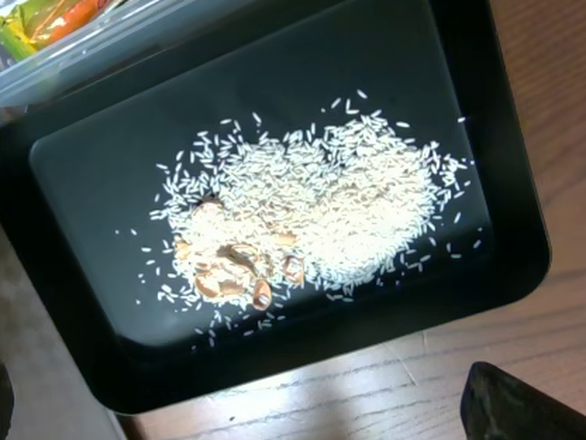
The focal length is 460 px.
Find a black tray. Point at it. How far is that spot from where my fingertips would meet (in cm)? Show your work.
Where the fingertips would meet: pixel (230, 401), depth ≈ 9.5 cm
Black tray: pixel (393, 38), depth ≈ 24.4 cm
Ahead = object depth - fingertip depth = 24.4 - 9.5 = 14.9 cm
Right of the fingertips ≈ 8.7 cm
Down from the fingertips ≈ -13.9 cm
Distance = √(ahead² + right² + down²) = √(14.9² + 8.7² + (-13.9)²) = 22.2 cm
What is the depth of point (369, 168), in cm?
26.3
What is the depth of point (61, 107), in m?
0.266
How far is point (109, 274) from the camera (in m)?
0.300
